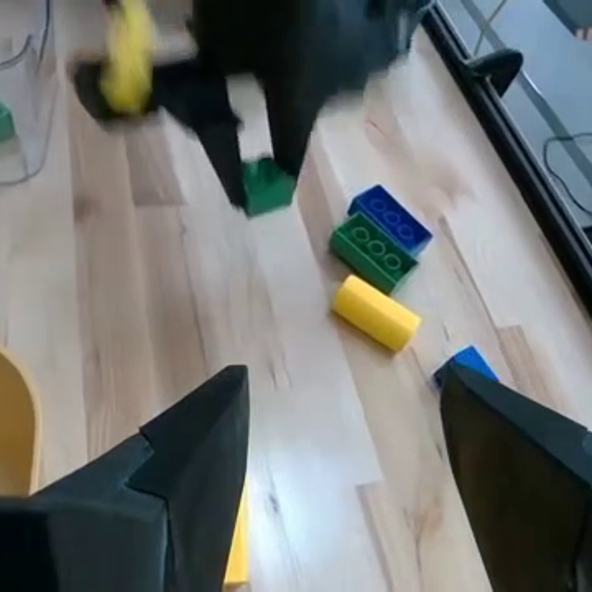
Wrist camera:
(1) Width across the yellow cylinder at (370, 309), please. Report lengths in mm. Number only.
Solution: 31
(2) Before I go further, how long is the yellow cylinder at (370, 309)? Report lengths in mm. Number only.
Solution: 58
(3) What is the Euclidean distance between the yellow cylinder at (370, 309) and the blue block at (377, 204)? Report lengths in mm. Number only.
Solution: 107
